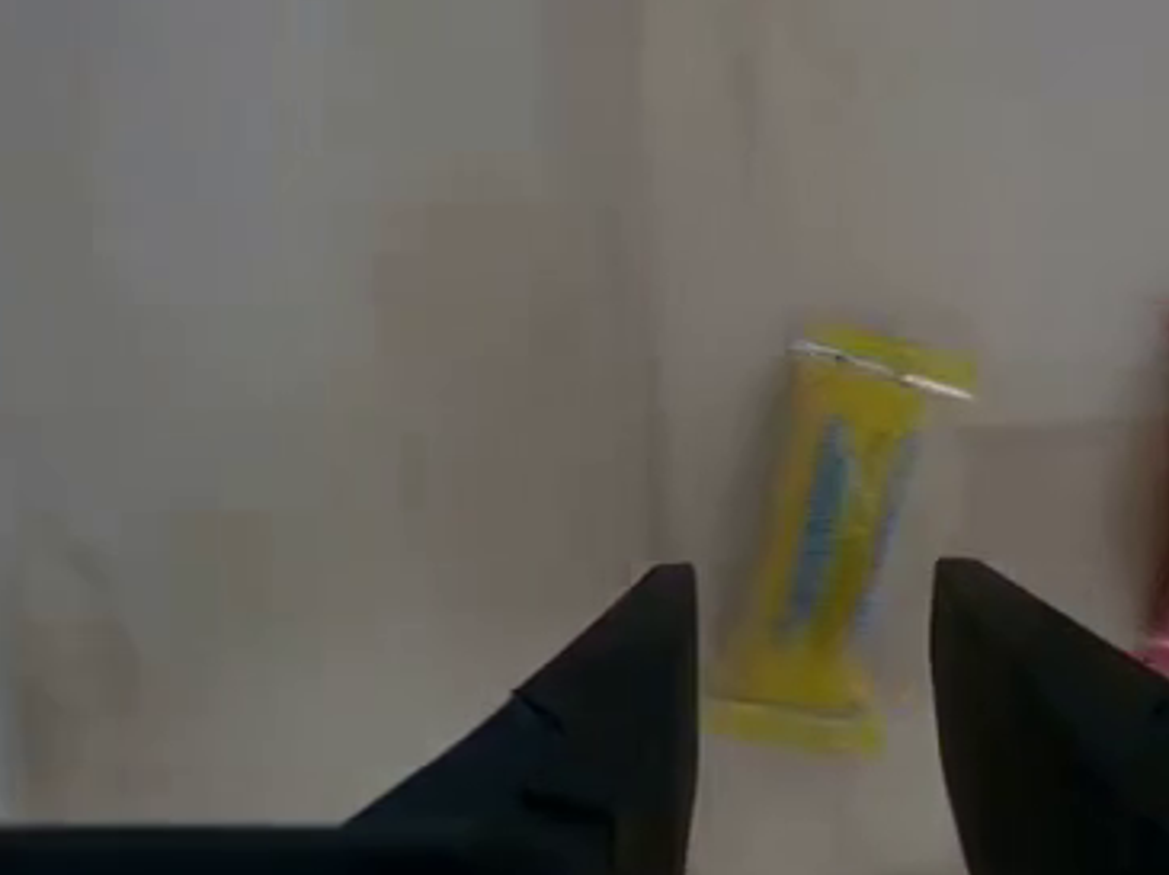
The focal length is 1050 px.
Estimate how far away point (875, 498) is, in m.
0.149
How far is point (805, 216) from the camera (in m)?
0.151
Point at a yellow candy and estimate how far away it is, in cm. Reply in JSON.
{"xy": [792, 697], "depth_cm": 15.2}
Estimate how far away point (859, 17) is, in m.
0.149
